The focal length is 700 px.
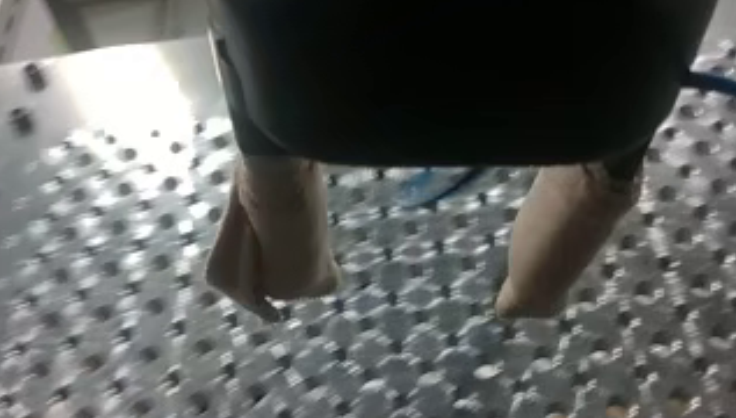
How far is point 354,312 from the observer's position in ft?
0.851

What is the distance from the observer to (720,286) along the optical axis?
249mm

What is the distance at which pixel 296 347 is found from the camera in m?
0.253

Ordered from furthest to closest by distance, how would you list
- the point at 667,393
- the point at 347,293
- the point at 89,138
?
the point at 89,138
the point at 347,293
the point at 667,393

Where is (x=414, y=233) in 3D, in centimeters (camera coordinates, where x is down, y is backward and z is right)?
(1.0, -27.7, 1.8)

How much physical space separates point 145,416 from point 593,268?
16.9 cm

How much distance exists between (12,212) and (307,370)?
0.502ft

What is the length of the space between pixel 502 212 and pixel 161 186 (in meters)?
0.145

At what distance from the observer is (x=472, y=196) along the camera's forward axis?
0.285 m

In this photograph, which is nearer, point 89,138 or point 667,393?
point 667,393

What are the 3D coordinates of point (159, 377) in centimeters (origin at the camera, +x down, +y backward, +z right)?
(6.0, -25.3, -7.5)

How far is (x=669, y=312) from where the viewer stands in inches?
9.65

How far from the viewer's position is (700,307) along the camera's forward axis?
0.804 feet

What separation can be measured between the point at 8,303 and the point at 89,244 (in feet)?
0.121

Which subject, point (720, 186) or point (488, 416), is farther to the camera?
point (720, 186)

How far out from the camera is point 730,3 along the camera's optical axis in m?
0.333

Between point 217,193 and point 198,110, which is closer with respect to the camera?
point 217,193

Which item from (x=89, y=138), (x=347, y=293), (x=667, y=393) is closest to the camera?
(x=667, y=393)

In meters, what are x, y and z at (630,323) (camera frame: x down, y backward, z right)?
(0.040, -0.245, 0.092)

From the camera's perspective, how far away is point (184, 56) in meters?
0.353

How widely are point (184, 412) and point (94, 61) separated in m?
0.198

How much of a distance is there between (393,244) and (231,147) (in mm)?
91

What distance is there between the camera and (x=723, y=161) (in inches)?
11.04
